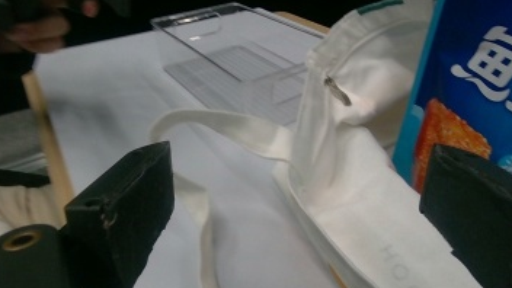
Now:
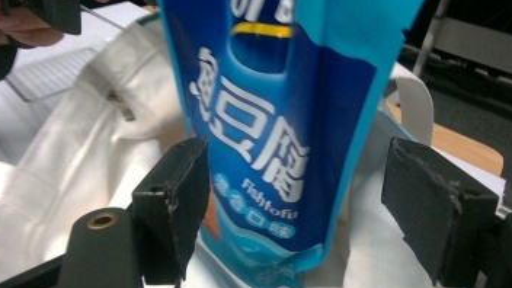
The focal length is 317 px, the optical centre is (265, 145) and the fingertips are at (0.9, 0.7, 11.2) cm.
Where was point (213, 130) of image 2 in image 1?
out of view
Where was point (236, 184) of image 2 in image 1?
out of view
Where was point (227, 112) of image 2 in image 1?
out of view
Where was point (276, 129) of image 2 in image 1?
out of view
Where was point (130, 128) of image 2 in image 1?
[350, 113]
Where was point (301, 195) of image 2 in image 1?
out of view
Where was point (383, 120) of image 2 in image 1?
out of view
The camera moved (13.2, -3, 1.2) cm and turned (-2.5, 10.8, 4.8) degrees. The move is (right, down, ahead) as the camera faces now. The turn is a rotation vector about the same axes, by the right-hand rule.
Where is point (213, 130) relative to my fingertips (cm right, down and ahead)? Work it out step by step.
Same point in image 1: out of view, so can't triangulate
Depth ≈ 18.6 cm
Right of the camera = (x - centre x) × depth / focal length = (213 - 265) × 18.6 / 317 = -3.1 cm
Down from the camera = (y - centre y) × depth / focal length = (130 - 145) × 18.6 / 317 = -0.9 cm
From the fingertips = (right, down, depth) - fingertips = (-3.1, -0.9, 18.6) - (0.9, 0.7, 11.2) = (-4.0, -1.6, 7.4) cm
Between the fingers? no
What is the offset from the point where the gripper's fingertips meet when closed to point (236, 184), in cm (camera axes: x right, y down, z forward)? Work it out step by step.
Same point in image 1: out of view, so can't triangulate
Depth ≈ 17.9 cm
Right of the camera = (x - centre x) × depth / focal length = (236 - 265) × 17.9 / 317 = -1.6 cm
Down from the camera = (y - centre y) × depth / focal length = (184 - 145) × 17.9 / 317 = 2.2 cm
From the fingertips = (right, down, depth) - fingertips = (-1.6, 2.2, 17.9) - (0.9, 0.7, 11.2) = (-2.5, 1.5, 6.7) cm
Between the fingers? no
